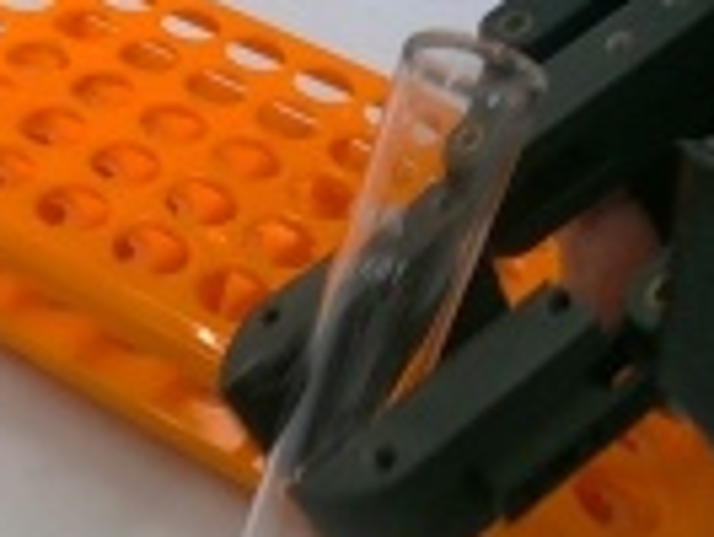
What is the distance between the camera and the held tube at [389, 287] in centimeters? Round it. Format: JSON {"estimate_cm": 13}
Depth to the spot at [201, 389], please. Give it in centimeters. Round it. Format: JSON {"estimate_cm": 27}
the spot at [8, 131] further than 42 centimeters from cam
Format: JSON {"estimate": false}
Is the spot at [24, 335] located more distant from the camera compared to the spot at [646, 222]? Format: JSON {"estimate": true}
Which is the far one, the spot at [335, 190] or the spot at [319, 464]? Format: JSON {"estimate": "spot at [335, 190]"}
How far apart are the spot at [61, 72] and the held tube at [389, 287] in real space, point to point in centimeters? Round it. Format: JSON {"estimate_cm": 21}
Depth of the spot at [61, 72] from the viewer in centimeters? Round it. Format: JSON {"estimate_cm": 31}
